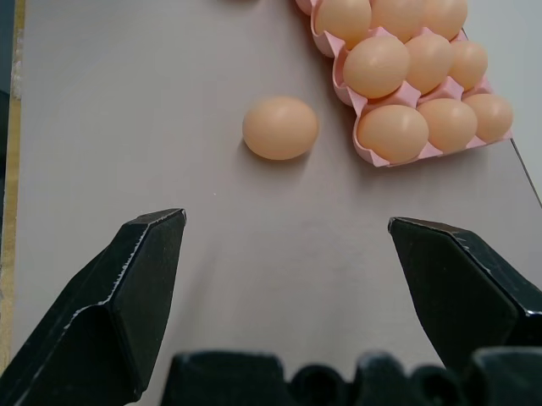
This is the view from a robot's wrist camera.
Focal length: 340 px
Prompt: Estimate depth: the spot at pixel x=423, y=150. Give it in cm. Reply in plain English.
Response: 22.3 cm.

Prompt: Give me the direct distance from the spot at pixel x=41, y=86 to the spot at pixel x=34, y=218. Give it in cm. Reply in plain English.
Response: 8.4 cm or so.

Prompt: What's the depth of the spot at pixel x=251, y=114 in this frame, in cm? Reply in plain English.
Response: It's about 20.0 cm away.

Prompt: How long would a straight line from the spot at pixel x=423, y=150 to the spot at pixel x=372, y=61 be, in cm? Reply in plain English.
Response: 6.8 cm or so.

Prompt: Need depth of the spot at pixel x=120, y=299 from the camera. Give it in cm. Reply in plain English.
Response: 5.9 cm.

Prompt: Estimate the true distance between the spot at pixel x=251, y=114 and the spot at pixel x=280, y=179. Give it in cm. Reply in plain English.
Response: The distance is about 4.5 cm.

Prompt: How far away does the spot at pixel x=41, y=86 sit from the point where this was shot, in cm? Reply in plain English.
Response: About 19.9 cm.

